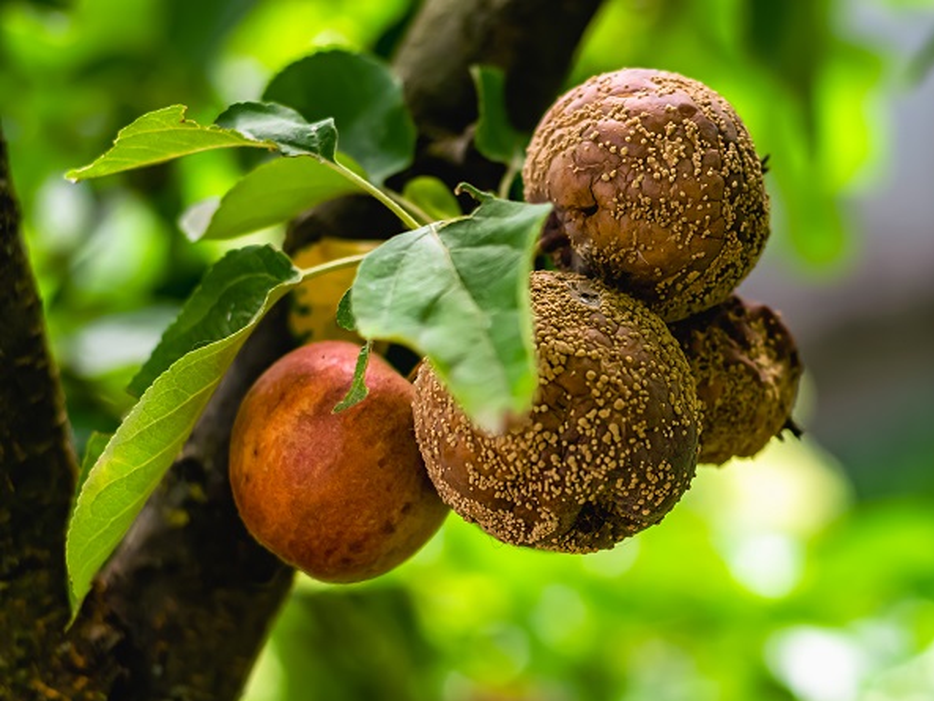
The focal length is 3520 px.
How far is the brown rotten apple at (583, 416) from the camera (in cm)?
71.3
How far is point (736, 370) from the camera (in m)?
0.764
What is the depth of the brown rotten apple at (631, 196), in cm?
73.3
